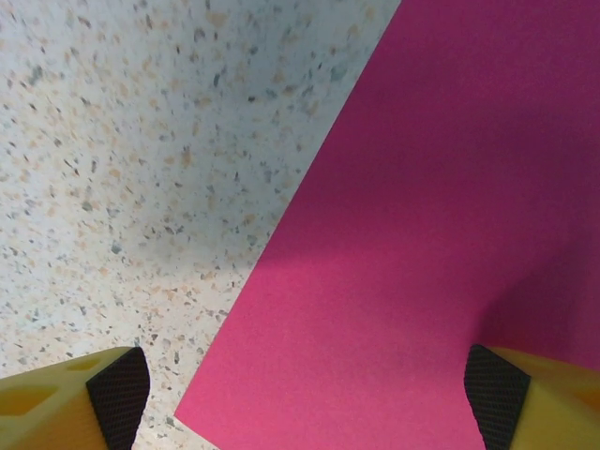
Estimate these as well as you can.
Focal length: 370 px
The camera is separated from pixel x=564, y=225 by nine centimetres.
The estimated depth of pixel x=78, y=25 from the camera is eleven centimetres.
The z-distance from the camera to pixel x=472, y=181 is nine centimetres.
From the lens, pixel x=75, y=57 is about eleven centimetres away.
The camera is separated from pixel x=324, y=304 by eleven centimetres.
